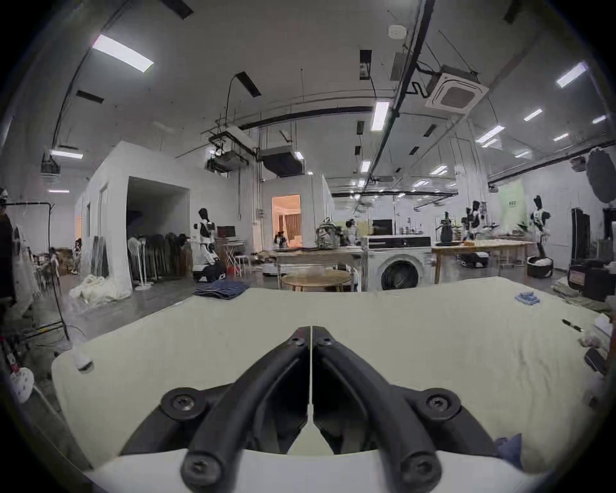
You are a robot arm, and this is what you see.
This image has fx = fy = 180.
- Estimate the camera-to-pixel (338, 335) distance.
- about 0.55 m
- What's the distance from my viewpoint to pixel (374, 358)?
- about 0.41 m
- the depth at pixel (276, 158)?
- about 5.26 m
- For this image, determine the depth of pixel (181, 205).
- about 4.33 m
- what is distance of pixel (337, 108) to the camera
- about 3.46 m
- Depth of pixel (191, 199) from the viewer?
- about 4.33 m
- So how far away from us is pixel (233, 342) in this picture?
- about 0.50 m
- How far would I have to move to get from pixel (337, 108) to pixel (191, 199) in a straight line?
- about 4.47 m
